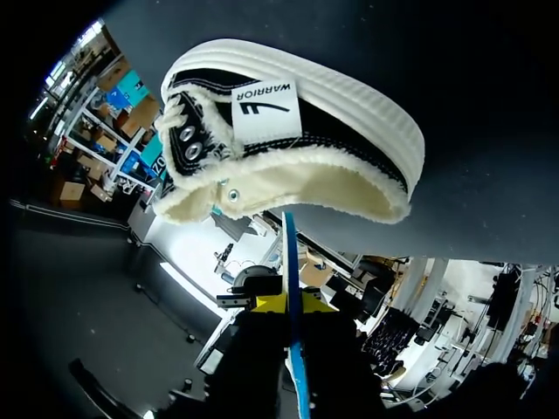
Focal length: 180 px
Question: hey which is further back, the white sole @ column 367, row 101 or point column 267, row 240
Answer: point column 267, row 240

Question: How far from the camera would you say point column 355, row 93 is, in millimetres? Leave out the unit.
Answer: 75

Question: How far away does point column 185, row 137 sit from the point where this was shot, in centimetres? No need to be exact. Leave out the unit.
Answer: 9

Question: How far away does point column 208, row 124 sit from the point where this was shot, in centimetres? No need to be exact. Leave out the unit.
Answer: 9

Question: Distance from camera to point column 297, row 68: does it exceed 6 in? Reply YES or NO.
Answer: NO.

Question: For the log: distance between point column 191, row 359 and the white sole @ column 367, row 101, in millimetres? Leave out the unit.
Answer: 4090

